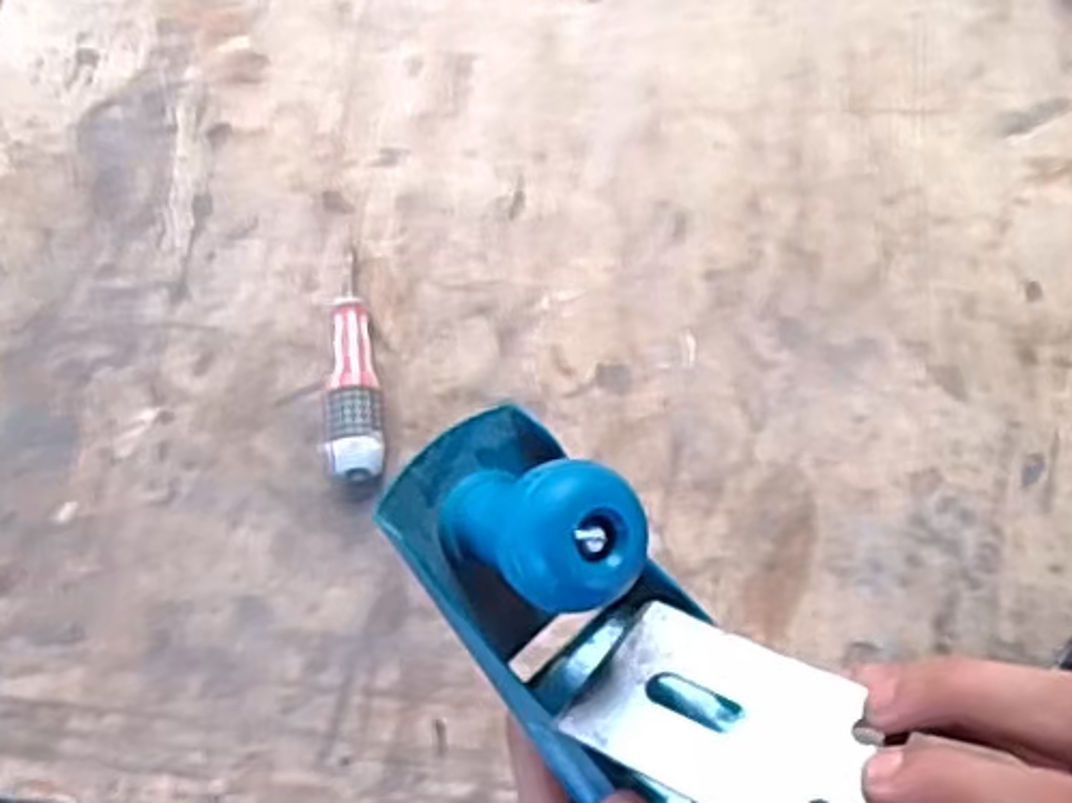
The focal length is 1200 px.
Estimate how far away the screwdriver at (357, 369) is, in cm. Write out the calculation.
Edges: (351, 251), (351, 486)
Physical span parallel to the image plane ≈ 13.3 cm
Span in pixels = 486 - 251 = 235 px
Distance from the camera = focal length · physical span / span in pixels = 1200 · 13.3 / 235 = 67.9 cm
